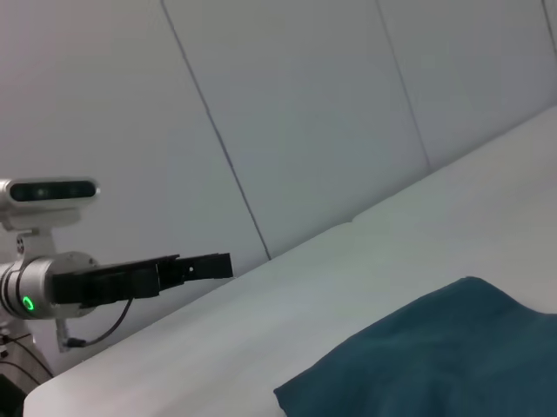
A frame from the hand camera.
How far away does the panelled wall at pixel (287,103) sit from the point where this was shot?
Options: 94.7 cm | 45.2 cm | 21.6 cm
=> 94.7 cm
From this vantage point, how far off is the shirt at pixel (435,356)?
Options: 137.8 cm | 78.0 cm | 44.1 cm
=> 44.1 cm
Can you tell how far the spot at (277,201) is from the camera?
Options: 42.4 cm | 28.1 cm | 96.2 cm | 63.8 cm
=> 96.2 cm
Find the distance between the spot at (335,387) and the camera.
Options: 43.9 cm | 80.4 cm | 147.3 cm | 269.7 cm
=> 43.9 cm
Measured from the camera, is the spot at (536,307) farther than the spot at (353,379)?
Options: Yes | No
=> Yes
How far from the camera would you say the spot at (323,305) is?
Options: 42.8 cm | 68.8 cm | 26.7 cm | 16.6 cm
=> 68.8 cm
